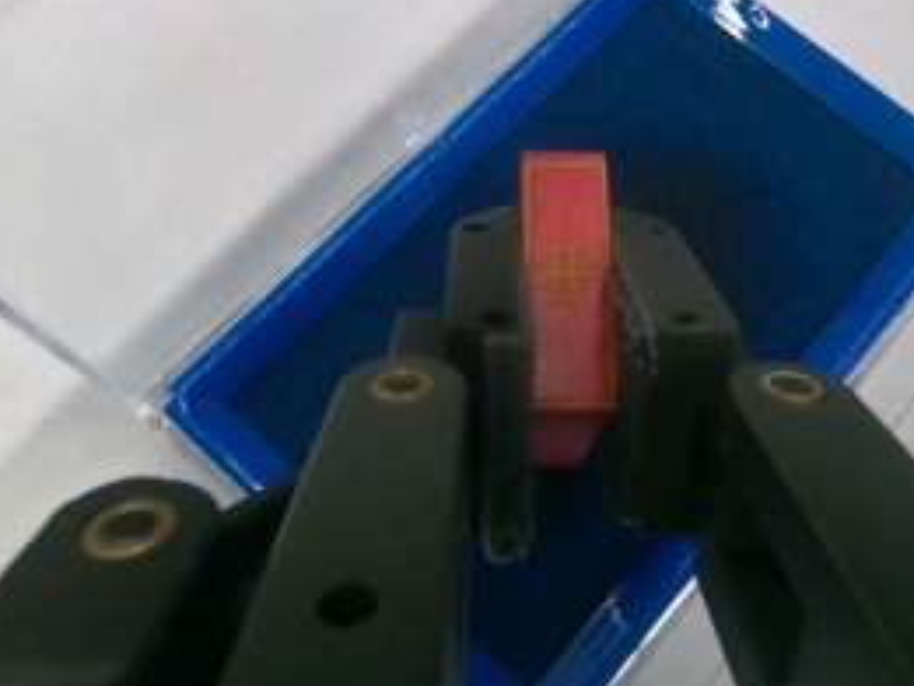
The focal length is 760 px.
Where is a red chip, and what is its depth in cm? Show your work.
Position in the image: (562, 176)
Endpoints: (564, 151), (573, 462)
Apparent span = √((573 - 564)² + (462 - 151)²) = 311 px
Actual span ≈ 4.5 cm
Distance = focal length × actual span / apparent span = 760 × 4.5 / 311 = 11.0 cm
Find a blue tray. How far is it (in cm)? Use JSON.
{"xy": [821, 197], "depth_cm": 13.9}
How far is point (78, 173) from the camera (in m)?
0.152
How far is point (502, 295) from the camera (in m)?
0.092
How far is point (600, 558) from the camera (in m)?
0.119
